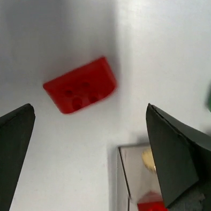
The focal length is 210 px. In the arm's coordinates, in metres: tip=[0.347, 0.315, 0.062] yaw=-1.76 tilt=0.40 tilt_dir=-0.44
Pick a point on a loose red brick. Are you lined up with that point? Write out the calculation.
Loose red brick: pixel (81, 85)
Where the gripper would land: (87, 85)
Gap right in the picture ≈ -0.005 m
Gap up in the picture ≈ 0.000 m
Picture right, in the arm's axes = (cos(yaw), sin(yaw)) = (cos(-1.76), sin(-1.76)) = (-0.188, -0.982)
Picture up, in the arm's axes = (-sin(yaw), cos(yaw)) = (0.982, -0.188)
Move = gap right · picture right + gap up · picture up = -0.005 · (-0.188, -0.982) + 0.000 · (0.982, -0.188) = (0.001, 0.005) m
Target = tip + move = (0.347, 0.315) + (0.001, 0.005) = (0.348, 0.320) m
Distance to move = √(0.001² + 0.005²) = 0.005 m
Lined up (within 0.02 m)? 0.005 < 0.02, so yes
